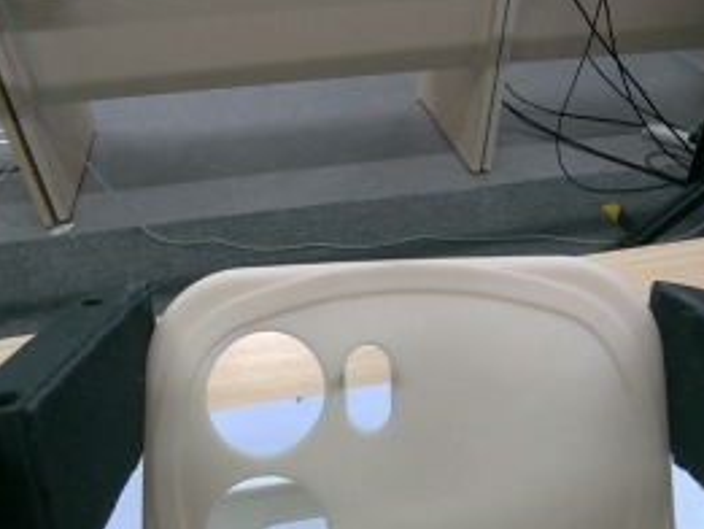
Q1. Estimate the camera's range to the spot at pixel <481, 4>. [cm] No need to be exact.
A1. 143 centimetres

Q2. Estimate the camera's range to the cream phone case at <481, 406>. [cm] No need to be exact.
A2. 9 centimetres

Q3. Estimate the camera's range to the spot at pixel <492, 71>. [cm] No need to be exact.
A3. 153 centimetres

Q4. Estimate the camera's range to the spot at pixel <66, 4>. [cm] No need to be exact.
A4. 127 centimetres

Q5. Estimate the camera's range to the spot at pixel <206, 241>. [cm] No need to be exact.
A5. 148 centimetres

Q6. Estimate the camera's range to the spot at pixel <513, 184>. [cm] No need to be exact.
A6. 167 centimetres

